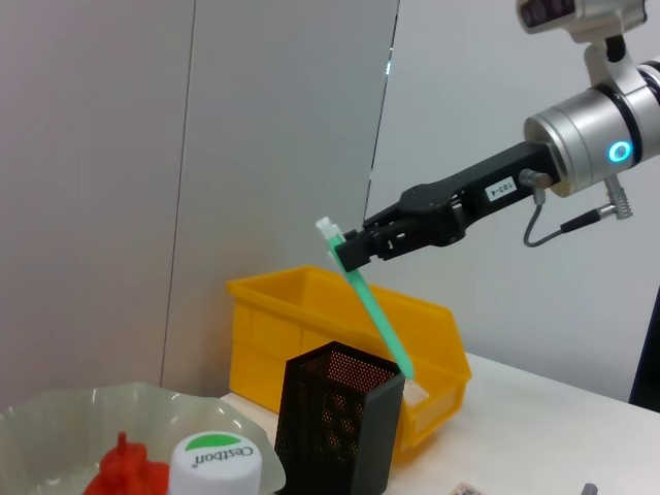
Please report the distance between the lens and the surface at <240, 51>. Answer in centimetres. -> roughly 60.2 cm
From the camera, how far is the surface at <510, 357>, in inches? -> roughly 35.2 in
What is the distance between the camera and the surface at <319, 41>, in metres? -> roughly 0.718 m
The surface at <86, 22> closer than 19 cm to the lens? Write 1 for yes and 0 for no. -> 0
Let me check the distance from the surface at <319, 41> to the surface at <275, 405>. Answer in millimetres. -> roughly 405 mm
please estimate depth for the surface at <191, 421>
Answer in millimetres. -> roughly 510 mm
